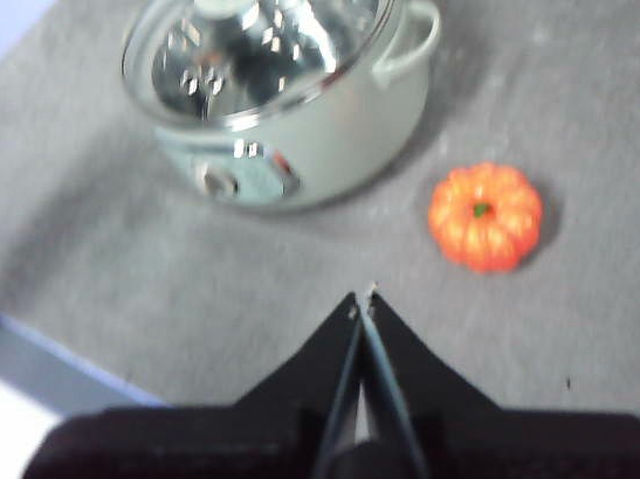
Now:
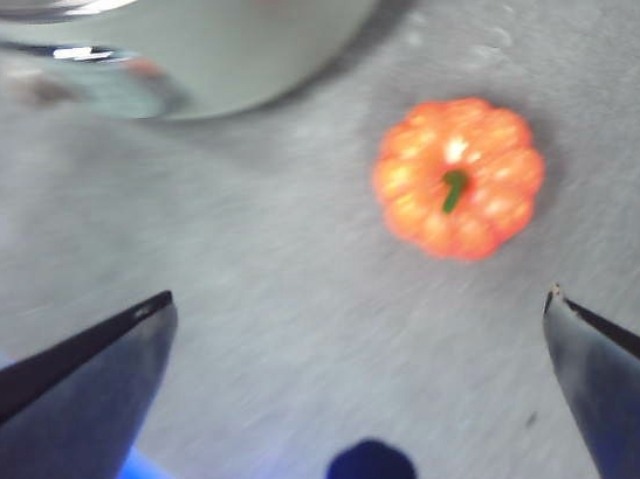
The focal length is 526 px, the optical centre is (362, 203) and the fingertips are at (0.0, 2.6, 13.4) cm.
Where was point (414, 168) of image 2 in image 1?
[453, 205]
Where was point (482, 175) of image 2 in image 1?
[499, 204]
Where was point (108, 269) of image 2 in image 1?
[239, 320]
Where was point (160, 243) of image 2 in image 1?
[278, 296]
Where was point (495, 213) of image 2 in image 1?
[513, 228]
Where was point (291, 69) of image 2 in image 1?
[365, 164]
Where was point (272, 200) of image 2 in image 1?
[355, 256]
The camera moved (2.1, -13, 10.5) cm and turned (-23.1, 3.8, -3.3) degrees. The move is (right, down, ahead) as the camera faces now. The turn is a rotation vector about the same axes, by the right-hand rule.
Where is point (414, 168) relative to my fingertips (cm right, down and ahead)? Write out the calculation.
Same point in image 1: (453, 205)
Lens distortion: small
Without the rotation = (453, 205) rotated by (23.1, -3.8, 3.3) degrees = (429, -13)
Disparity in y = -13 - 168 = -181 px
Pixels from centre = -13 - 203 = -216 px
Depth = (focal length * move down - pixels from centre * move ahead) / disparity = (526 * (-13) - (-216) * 10.5) / (-181) = (-6838 - (-2268)) / (-181) = -4570 / (-181) = 25.2 cm
Right of the camera = (x - centre x) * depth / focal length = (414 - 362) * 25.2 / 526 = 2.5 cm
Down from the camera = (y - centre y) * depth / focal length = (168 - 203) * 25.2 / 526 = -1.7 cm
From the fingertips = (right, down, depth) - fingertips = (2.5, -1.7, 25.2) - (0.0, 2.6, 13.4) = (2.5, -4.3, 11.8) cm
Would the fingertips close on that exact spot? no
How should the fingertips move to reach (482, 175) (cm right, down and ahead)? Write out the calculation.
Same point in image 1: (499, 204)
Lens distortion: small
Without the rotation = (499, 204) rotated by (23.1, -3.8, 3.3) degrees = (478, -11)
Disparity in y = -11 - 175 = -186 px
Pixels from centre = -11 - 203 = -214 px
Depth = (focal length * move down - pixels from centre * move ahead) / disparity = (526 * (-13) - (-214) * 10.5) / (-186) = (-6838 - (-2247)) / (-186) = -4591 / (-186) = 24.7 cm
Right of the camera = (x - centre x) * depth / focal length = (482 - 362) * 24.7 / 526 = 5.6 cm
Down from the camera = (y - centre y) * depth / focal length = (175 - 203) * 24.7 / 526 = -1.3 cm
From the fingertips = (right, down, depth) - fingertips = (5.6, -1.3, 24.7) - (0.0, 2.6, 13.4) = (5.6, -3.9, 11.3) cm
Would the fingertips close on that exact spot? no
